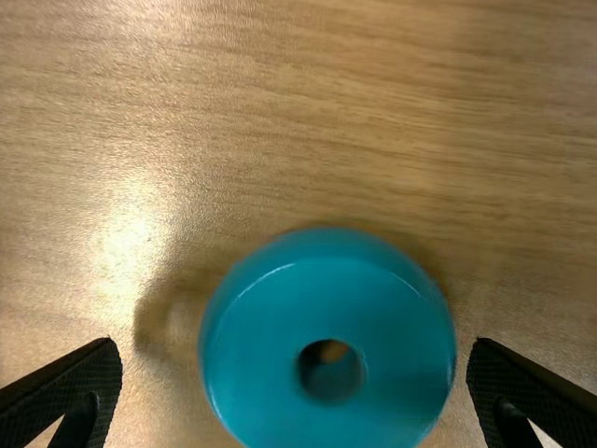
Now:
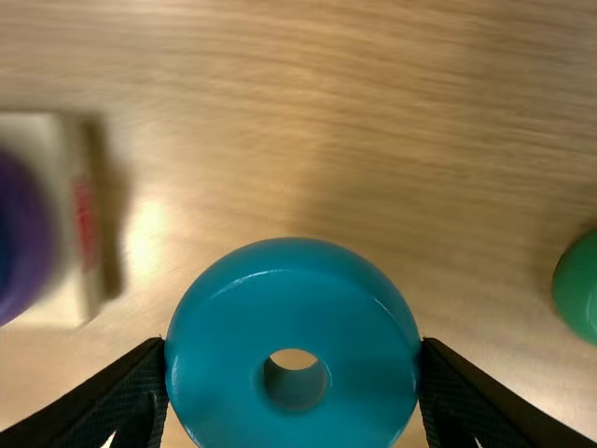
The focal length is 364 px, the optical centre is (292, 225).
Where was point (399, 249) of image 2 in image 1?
hidden
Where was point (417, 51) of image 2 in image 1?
[419, 21]
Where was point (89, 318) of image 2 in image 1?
out of view
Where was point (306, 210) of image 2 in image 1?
hidden
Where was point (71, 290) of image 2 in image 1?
out of view
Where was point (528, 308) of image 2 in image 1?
out of view
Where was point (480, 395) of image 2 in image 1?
on the gripper
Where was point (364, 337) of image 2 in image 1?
moved
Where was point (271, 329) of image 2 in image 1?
moved
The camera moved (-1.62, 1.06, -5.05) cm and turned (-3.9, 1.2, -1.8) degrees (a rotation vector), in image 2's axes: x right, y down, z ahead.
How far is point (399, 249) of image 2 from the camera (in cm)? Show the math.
Match in image 1: hidden, so can't triangulate
Depth ≈ 15.8 cm
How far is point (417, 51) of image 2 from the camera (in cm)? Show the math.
Match in image 1: (419, 21)
Lens distortion: small
With the camera's turn undone = (419, 21) rotated by (3.9, -1.2, 1.8) degrees = (423, -7)
Parallax in y = -7 - 51 = -58 px
Pixels from centre = -7 - 225 = -232 px
Depth = (focal length × move down - pixels from centre × move ahead) / parallax = (364 × 1.06 - (-232) × (-5.05)) / (-58) = (385.84 - 1171.6) / (-58) = -785.76 / (-58) = 13.5 cm
